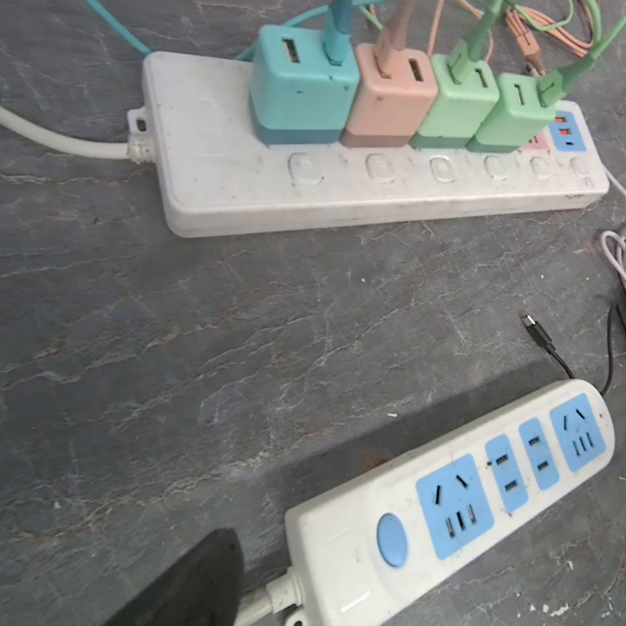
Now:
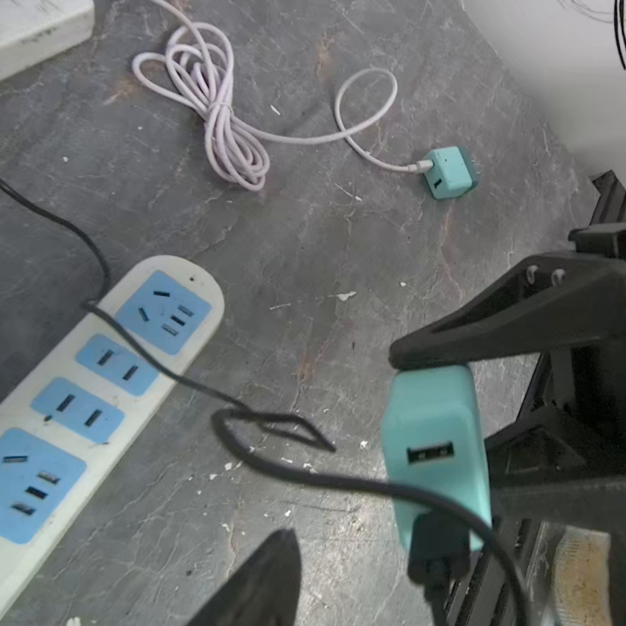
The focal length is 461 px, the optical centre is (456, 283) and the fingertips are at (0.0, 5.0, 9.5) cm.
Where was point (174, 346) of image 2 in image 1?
[574, 464]
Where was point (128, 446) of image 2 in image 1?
[517, 529]
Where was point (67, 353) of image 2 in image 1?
[517, 419]
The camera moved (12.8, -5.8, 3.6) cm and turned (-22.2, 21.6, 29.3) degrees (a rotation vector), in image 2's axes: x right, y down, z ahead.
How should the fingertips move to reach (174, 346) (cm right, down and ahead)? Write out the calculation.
In image 1: (574, 464)
Lens distortion: small
Corrected for the turn = (574, 464) rotated by (22.2, -21.6, -29.3) degrees = (424, 249)
Shift in x = 424 − 174 = 250 px
Pixels from centre = 424 − 456 = -32 px
Depth = (focal length × move right − pixels from centre × move ahead) ÷ shift = (461 × 12.8 − (-32) × 3.6) ÷ 250 = (5900.8 − (-115.2)) ÷ 250 = 6016 ÷ 250 = 24.1 cm
Right of the camera ≈ -14.8 cm
Down from the camera ≈ 3.0 cm
Offset = (right, down, depth) − fingertips = (-14.8, 3.0, 24.1) − (0.0, 5.0, 9.5) = (-14.8, -2.0, 14.6) cm
Would the fingertips close on that exact spot? no
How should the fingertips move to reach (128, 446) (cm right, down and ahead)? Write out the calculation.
In image 1: (517, 529)
Lens distortion: small
Corrected for the turn = (517, 529) rotated by (22.2, -21.6, -29.3) degrees = (407, 323)
Shift in x = 407 − 128 = 279 px
Pixels from centre = 407 − 456 = -49 px
Depth = (focal length × move right − pixels from centre × move ahead) ÷ shift = (461 × 12.8 − (-49) × 3.6) ÷ 279 = (5900.8 − (-176.4)) ÷ 279 = 6077.2 ÷ 279 = 21.8 cm
Right of the camera ≈ -15.5 cm
Down from the camera ≈ 7.2 cm
Offset = (right, down, depth) − fingertips = (-15.5, 7.2, 21.8) − (0.0, 5.0, 9.5) = (-15.5, 2.2, 12.3) cm
Would the fingertips close on that exact spot? no
